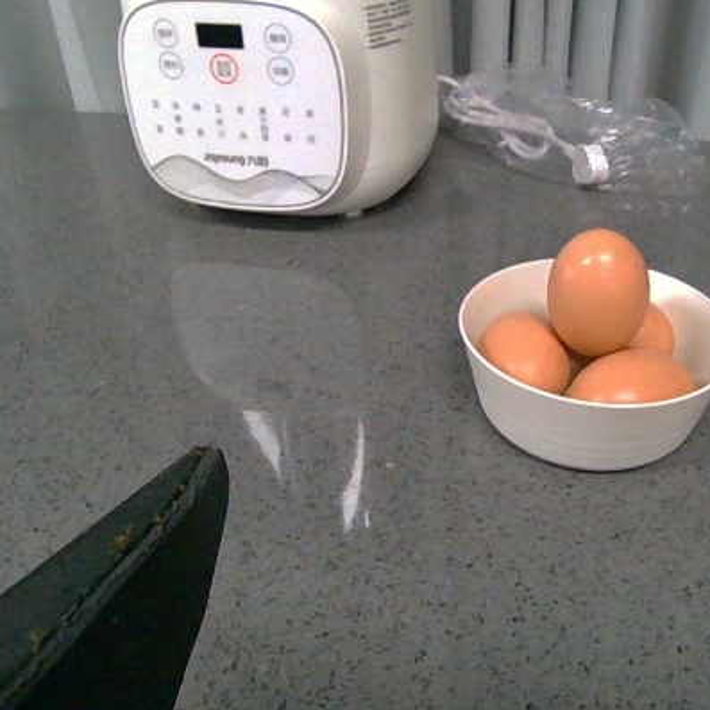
How big is the gap between the gripper tips and the egg at (600, 279)?
It measures 19.9 cm.
fingertips—the white bowl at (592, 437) distance?
Estimated at 18.2 cm.
